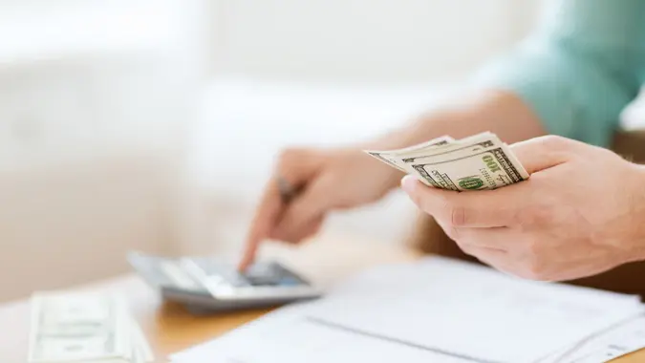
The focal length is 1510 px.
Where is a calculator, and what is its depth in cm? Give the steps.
Location: (221, 283)
Opposite edges: (135, 269), (320, 292)
Span in the image = √((320 − 135)² + (292 − 269)²) = 186 px
Physical span ≈ 14.5 cm
Depth = focal length × physical span / span in the image = 1510 × 14.5 / 186 = 117.7 cm
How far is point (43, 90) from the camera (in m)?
1.63
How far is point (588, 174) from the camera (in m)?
1.00
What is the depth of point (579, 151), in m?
1.01
